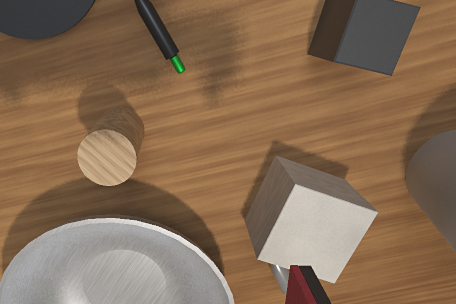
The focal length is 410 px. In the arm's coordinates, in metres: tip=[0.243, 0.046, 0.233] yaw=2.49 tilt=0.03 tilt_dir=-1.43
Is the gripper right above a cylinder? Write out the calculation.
Cylinder: pixel (112, 147)
Going straight down, the gripper lands at: (160, 145)
Error right in the image ≈ -0.022 m
Error up in the image ≈ 0.016 m
Image right, in the arm's axes = (cos(yaw), sin(yaw)) = (cos(2.49), sin(2.49)) = (-0.795, 0.606)
Image up, in the arm's axes = (-sin(yaw), cos(yaw)) = (-0.606, -0.795)
Move = error right × image right + error up × image up = -0.022 × (-0.795, 0.606) + 0.016 × (-0.606, -0.795) = (0.008, -0.026) m
Target = tip + move = (0.243, 0.046) + (0.008, -0.026) = (0.251, 0.020) m
Distance to move = √(0.008² + (-0.026)²) = 0.027 m
Lined up (within 0.02 m)? 0.027 ≥ 0.02, so no
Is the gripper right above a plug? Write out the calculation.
Plug: pixel (159, 31)
Going straight down, the gripper lands at: (160, 145)
Error right in the image ≈ 0.001 m
Error up in the image ≈ 0.070 m
Image right, in the arm's axes = (cos(yaw), sin(yaw)) = (cos(2.49), sin(2.49)) = (-0.795, 0.606)
Image up, in the arm's axes = (-sin(yaw), cos(yaw)) = (-0.606, -0.795)
Move = error right × image right + error up × image up = 0.001 × (-0.795, 0.606) + 0.070 × (-0.606, -0.795) = (-0.043, -0.055) m
Target = tip + move = (0.243, 0.046) + (-0.043, -0.055) = (0.200, -0.009) m
Distance to move = √((-0.043)² + (-0.055)²) = 0.070 m
Lined up (within 0.02 m)? 0.070 ≥ 0.02, so no
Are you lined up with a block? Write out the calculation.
Block: pixel (307, 219)
Going straight down, the gripper lands at: (160, 145)
Error right in the image ≈ 0.085 m
Error up in the image ≈ -0.028 m
Image right, in the arm's axes = (cos(yaw), sin(yaw)) = (cos(2.49), sin(2.49)) = (-0.795, 0.606)
Image up, in the arm's axes = (-sin(yaw), cos(yaw)) = (-0.606, -0.795)
Move = error right × image right + error up × image up = 0.085 × (-0.795, 0.606) + (-0.028) × (-0.606, -0.795) = (-0.051, 0.074) m
Target = tip + move = (0.243, 0.046) + (-0.051, 0.074) = (0.192, 0.120) m
Distance to move = √((-0.051)² + 0.074²) = 0.090 m
Lined up (within 0.02 m)? 0.090 ≥ 0.02, so no
